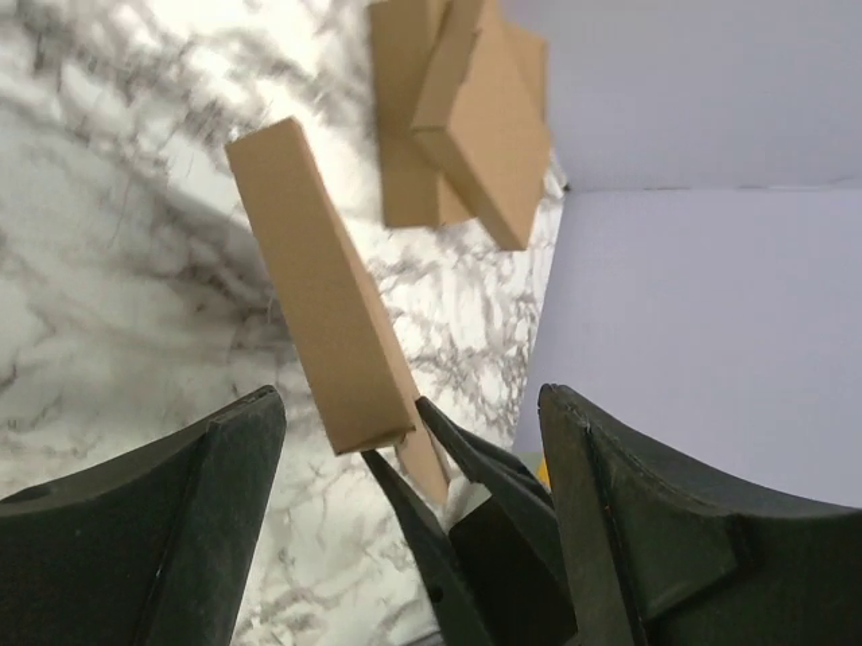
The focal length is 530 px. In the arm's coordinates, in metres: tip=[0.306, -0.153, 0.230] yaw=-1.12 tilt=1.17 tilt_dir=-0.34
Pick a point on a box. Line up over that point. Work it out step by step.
Box: pixel (477, 127)
Going straight down, the gripper lands at: (41, 331)
Offset right in the image ≈ 0.277 m
Offset up in the image ≈ 0.132 m
Image right, in the arm's axes = (cos(yaw), sin(yaw)) = (cos(-1.12), sin(-1.12)) = (0.436, -0.900)
Image up, in the arm's axes = (-sin(yaw), cos(yaw)) = (0.900, 0.436)
Move = offset right * image right + offset up * image up = 0.277 * (0.436, -0.900) + 0.132 * (0.900, 0.436) = (0.240, -0.192) m
Goal = tip + move = (0.306, -0.153) + (0.240, -0.192) = (0.546, -0.345) m
Length of the move = sqrt(0.240^2 + (-0.192)^2) = 0.307 m
Lined up before the move (within 0.02 m)? 0.307 >= 0.02, so no
